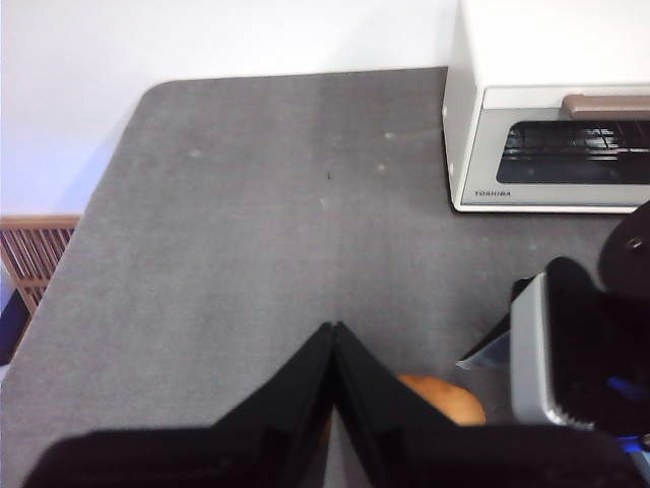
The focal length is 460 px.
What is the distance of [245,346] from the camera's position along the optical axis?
498mm

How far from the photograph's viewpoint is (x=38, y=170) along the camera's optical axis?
1020 millimetres

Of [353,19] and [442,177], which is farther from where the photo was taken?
[353,19]

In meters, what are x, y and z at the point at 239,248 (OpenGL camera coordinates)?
(-0.119, -0.005, -0.585)

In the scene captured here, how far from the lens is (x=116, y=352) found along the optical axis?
1.649 feet

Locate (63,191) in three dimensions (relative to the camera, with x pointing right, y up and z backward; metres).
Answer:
(-0.621, 0.123, -1.070)

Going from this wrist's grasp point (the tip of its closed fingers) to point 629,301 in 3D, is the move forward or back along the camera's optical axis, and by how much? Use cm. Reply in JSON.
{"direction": "forward", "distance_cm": 8.9}

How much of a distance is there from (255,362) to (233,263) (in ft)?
0.452

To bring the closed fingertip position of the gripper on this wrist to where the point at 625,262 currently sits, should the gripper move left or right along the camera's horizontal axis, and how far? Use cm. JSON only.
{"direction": "right", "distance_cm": 13.5}

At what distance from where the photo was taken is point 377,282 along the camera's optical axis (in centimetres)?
54.0

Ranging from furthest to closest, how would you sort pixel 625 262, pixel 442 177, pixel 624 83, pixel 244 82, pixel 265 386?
pixel 244 82 → pixel 442 177 → pixel 624 83 → pixel 625 262 → pixel 265 386

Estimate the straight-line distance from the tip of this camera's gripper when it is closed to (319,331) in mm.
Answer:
8

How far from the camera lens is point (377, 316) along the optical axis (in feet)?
1.678

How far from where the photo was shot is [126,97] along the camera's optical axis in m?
0.878

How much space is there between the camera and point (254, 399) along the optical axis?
88mm

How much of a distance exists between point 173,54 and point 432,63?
454 millimetres

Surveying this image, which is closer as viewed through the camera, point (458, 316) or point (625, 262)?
point (625, 262)

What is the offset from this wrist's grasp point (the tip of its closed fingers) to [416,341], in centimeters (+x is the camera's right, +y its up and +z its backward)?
(8.8, -7.2, -36.6)

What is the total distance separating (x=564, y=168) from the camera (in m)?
0.508

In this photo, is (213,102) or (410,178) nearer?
(410,178)

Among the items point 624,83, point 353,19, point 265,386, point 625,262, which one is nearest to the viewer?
point 265,386

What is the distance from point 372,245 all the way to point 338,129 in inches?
9.41

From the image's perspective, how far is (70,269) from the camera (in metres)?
0.580

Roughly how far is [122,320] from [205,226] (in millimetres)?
157

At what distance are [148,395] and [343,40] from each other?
2.054 feet

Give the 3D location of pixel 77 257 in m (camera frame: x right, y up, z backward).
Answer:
(-0.326, -0.016, -0.593)

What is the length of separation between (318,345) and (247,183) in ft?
1.876
